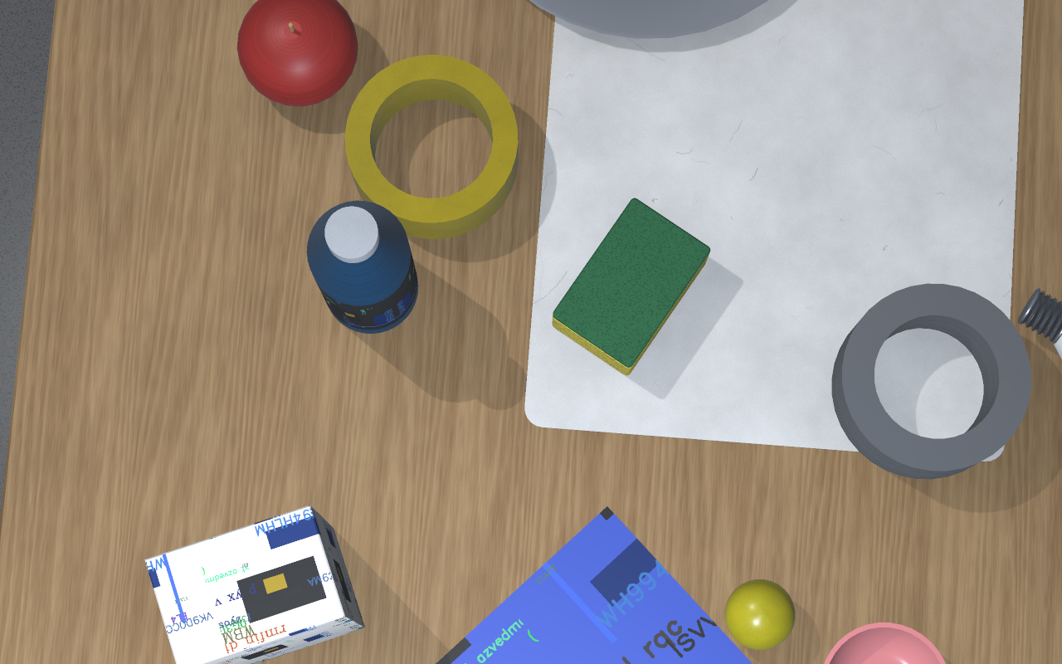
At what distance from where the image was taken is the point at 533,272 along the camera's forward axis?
4.733 feet

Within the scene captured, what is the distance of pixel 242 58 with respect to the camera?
4.641 ft

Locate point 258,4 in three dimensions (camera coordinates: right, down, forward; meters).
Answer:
(-0.169, -0.203, 1.412)

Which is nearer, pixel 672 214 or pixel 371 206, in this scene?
pixel 371 206

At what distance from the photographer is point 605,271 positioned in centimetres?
140.1

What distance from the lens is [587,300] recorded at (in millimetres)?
1398

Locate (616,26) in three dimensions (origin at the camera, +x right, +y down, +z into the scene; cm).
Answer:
(5.5, -19.5, 145.2)

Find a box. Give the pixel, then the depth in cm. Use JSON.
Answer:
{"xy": [255, 591], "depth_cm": 125.1}

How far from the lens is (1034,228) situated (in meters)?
1.448

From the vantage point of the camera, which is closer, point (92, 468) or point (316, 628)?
point (316, 628)

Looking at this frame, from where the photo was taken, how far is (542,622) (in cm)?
139.6

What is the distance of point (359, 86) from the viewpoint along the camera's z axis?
146.3 centimetres

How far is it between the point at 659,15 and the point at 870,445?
0.307 meters

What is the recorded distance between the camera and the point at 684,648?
54.87 inches

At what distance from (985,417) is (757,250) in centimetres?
18.0

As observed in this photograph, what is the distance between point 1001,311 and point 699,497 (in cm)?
21.8

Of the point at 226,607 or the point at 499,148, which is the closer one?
the point at 226,607

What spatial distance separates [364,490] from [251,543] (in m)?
0.172
